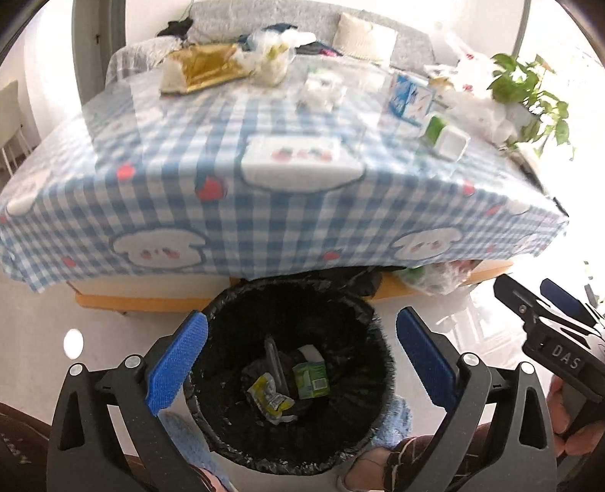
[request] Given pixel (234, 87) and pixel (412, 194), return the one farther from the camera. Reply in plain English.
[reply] Depth comparison of pixel (234, 87) and pixel (412, 194): the farther is pixel (234, 87).
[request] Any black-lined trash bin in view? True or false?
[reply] True
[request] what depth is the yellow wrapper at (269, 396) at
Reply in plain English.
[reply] The yellow wrapper at (269, 396) has a depth from the camera of 41 cm.
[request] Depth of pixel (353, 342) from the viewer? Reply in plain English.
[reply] Looking through the camera, pixel (353, 342) is about 35 cm away.
